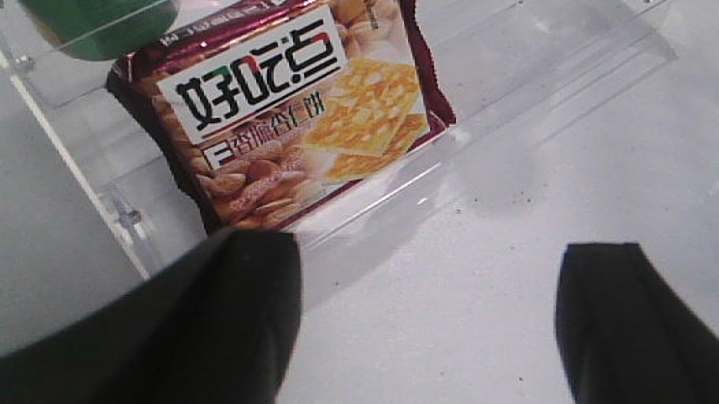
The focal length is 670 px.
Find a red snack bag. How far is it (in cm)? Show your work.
Pixel: (293, 92)
Opposite edges: (168, 157), (422, 38)
Size in pixels = √((422 − 168)² + (157 − 38)²) = 280 px
True size ≈ 13.6 cm
Depth = focal length × true size / size in pixels = 670 × 13.6 / 280 = 32.5 cm
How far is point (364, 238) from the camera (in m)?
0.372
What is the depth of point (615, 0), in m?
0.476
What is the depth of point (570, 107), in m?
0.424
